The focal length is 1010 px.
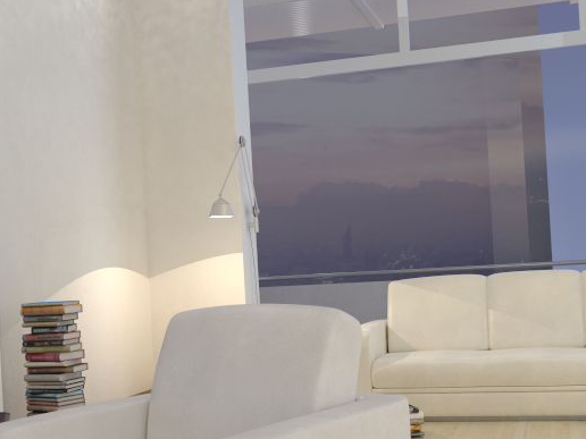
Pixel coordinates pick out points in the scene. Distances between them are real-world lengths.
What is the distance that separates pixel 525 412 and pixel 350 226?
8772 mm

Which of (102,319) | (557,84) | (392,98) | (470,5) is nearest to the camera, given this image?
(102,319)

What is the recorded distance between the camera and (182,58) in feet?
23.3

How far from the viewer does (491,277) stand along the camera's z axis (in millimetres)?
6652

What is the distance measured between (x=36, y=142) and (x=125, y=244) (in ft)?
4.24

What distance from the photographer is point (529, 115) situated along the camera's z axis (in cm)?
904

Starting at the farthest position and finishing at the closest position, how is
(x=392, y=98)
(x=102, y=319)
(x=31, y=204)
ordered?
1. (x=392, y=98)
2. (x=102, y=319)
3. (x=31, y=204)

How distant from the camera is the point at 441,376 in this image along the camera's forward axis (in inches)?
236

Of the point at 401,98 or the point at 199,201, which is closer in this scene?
the point at 199,201

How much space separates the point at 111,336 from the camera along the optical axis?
6.43 metres

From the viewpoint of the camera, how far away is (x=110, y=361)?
6384 mm

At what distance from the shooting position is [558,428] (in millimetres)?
5616

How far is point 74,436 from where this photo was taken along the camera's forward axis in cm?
281

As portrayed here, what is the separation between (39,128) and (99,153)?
2.59 ft

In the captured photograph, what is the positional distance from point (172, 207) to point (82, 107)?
1.12m

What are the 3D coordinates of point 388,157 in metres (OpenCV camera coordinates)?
(1.39, -0.91, 14.93)

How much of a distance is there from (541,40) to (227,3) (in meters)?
3.28

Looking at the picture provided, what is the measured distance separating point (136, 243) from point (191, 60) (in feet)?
4.38

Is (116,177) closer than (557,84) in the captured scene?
Yes

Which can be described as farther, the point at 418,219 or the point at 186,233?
the point at 418,219

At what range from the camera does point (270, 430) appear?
2379mm

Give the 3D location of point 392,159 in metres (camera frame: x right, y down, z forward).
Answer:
(1.44, -0.87, 14.95)

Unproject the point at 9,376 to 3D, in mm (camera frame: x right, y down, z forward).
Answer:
(-1488, 822, 5169)
